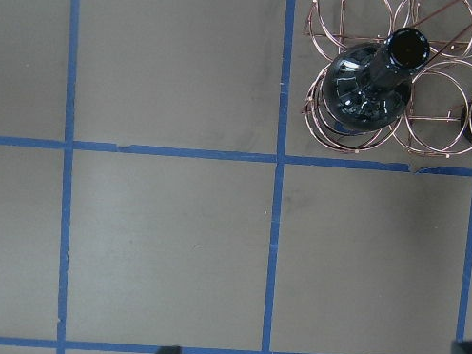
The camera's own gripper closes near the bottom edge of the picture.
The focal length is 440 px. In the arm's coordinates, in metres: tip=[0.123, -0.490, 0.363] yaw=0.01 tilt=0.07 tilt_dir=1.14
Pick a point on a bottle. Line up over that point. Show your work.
Bottle: at (368, 78)
Going straight down, the gripper lands at: (283, 230)
Error right in the image ≈ 0.059 m
Error up in the image ≈ 0.135 m
Image right, in the arm's axes = (cos(yaw), sin(yaw)) = (cos(0.01), sin(0.01)) = (1.000, 0.010)
Image up, in the arm's axes = (-sin(yaw), cos(yaw)) = (-0.010, 1.000)
Move = error right × image right + error up × image up = 0.059 × (1.000, 0.010) + 0.135 × (-0.010, 1.000) = (0.058, 0.136) m
Goal = tip + move = (0.123, -0.490) + (0.058, 0.136) = (0.181, -0.354) m
Length of the move = √(0.058² + 0.136²) = 0.148 m
Lined up already (within 0.02 m)? 0.148 ≥ 0.02, so no
